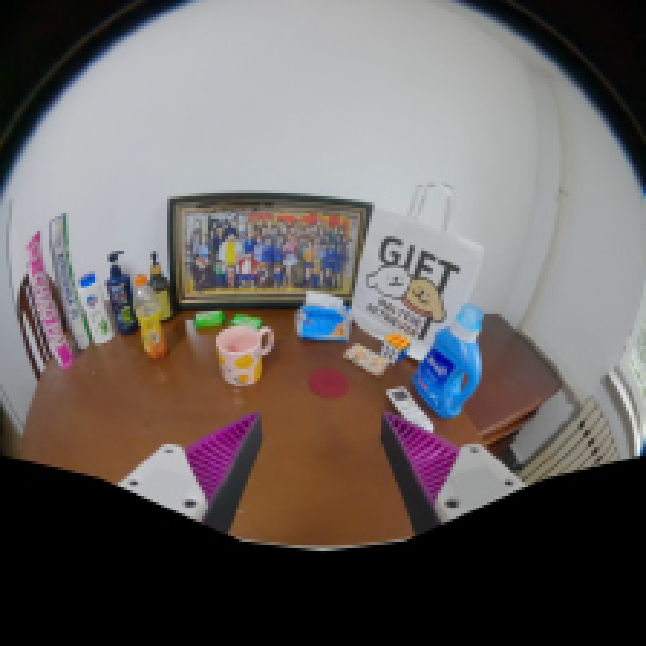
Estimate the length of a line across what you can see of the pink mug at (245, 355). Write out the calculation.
Physical size ≈ 12.6 cm
Endpoints: (245, 327), (245, 385)
Apparent size = 385 - 327 = 58 px
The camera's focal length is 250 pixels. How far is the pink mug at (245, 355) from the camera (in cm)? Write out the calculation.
Depth = focal length × physical size / apparent size = 250 × 12.6 / 58 = 54.3 cm
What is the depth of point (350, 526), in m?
0.289
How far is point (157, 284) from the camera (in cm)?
58.1
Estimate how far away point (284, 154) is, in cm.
61.9
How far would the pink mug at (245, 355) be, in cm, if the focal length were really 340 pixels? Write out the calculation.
Depth = focal length × physical size / apparent size = 340 × 12.6 / 58 = 73.9 cm
